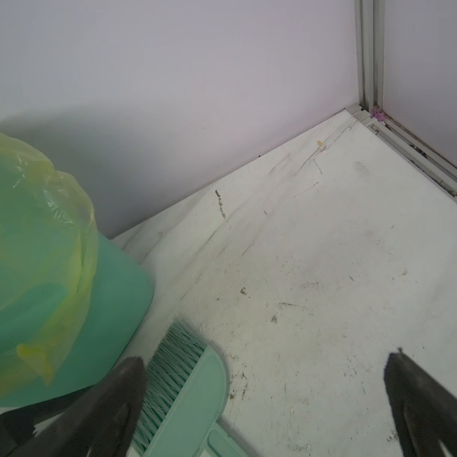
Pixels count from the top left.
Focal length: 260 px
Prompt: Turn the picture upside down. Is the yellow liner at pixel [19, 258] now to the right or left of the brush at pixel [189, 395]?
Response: Right

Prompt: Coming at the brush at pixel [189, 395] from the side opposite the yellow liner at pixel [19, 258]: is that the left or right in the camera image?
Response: Right

